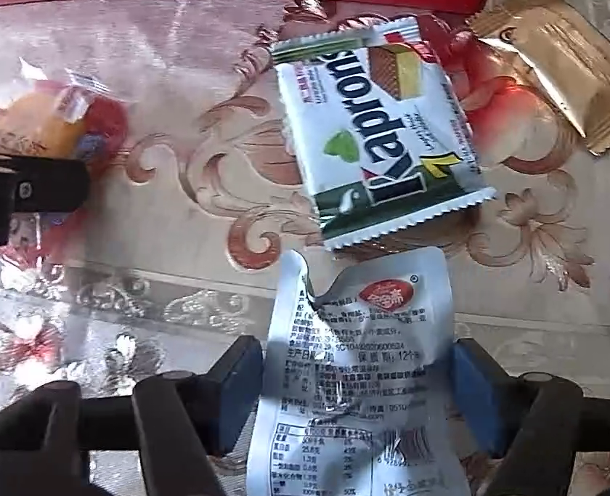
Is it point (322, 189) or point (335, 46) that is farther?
point (335, 46)

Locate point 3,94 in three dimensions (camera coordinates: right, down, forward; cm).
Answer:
(-14.8, -7.2, 22.8)

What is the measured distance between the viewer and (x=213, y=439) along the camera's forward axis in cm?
9.9

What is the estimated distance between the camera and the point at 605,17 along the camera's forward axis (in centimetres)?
21.0

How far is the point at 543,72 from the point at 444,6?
54 mm

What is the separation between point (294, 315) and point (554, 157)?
116 mm

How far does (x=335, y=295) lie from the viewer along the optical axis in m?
0.144

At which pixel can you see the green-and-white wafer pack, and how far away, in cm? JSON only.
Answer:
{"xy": [382, 129], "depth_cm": 17.7}

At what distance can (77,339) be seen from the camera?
17.9cm

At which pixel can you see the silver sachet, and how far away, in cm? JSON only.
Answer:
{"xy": [360, 377], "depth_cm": 13.4}

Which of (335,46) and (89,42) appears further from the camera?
(89,42)

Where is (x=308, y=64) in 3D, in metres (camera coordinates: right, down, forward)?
(0.001, -0.068, 0.194)

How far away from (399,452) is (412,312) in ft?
0.120

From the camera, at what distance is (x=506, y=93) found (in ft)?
0.653

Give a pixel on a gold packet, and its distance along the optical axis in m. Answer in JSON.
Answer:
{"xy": [563, 67], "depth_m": 0.189}

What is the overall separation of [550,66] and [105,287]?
188 mm

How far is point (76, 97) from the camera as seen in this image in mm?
192

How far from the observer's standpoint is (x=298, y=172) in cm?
19.4

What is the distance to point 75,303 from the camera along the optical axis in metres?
0.184

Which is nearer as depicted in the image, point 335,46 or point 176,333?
point 176,333
